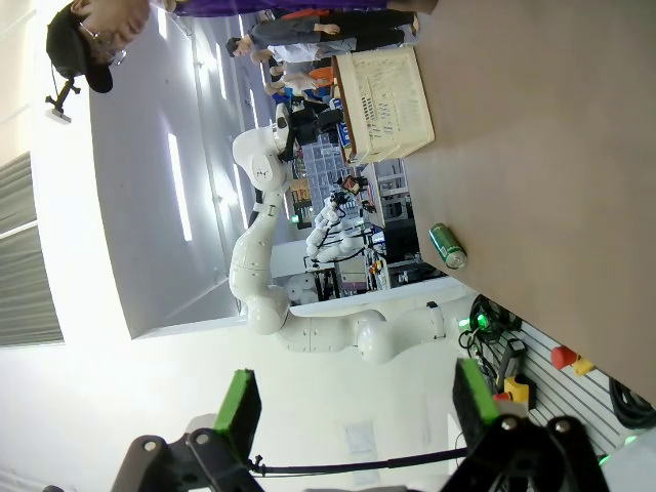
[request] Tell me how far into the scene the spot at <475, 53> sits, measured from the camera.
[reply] Estimated at 18.9 in.
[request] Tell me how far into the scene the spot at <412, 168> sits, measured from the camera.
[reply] Estimated at 41.2 in.
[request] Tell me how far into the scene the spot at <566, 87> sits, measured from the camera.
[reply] Estimated at 11.8 in.
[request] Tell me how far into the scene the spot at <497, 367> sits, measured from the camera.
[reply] Estimated at 34.2 in.
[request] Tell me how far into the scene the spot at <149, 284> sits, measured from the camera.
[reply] Estimated at 89.1 in.
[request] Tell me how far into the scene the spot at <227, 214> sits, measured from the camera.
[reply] Estimated at 160.1 in.
